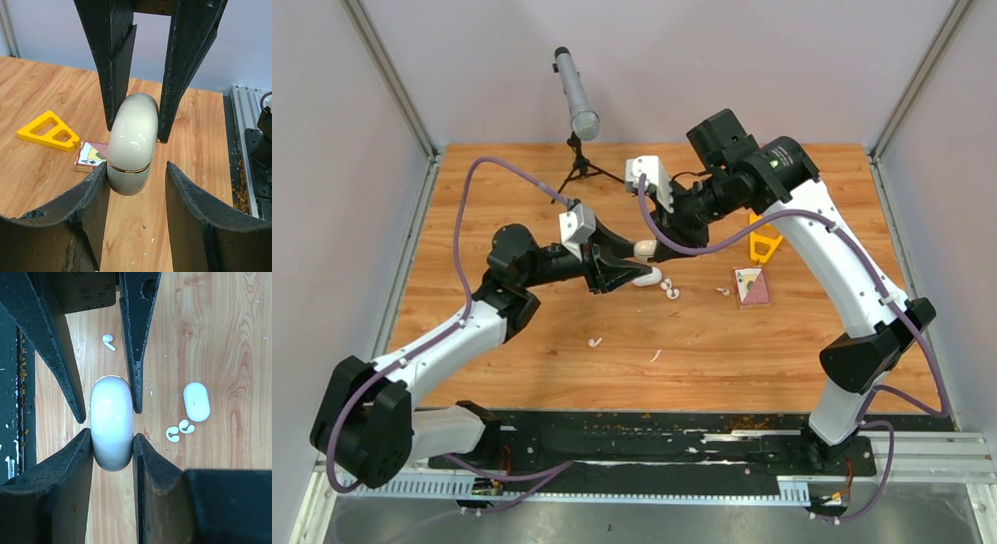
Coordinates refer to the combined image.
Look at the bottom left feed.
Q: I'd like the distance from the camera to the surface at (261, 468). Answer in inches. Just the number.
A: 17
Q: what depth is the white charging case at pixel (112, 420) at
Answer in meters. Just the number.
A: 0.12
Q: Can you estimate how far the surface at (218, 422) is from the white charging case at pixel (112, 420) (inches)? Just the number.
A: 14
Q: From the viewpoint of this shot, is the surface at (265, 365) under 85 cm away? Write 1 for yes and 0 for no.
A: 1
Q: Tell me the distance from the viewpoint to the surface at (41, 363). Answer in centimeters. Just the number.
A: 43
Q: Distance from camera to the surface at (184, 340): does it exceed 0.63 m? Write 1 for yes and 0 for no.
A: 0
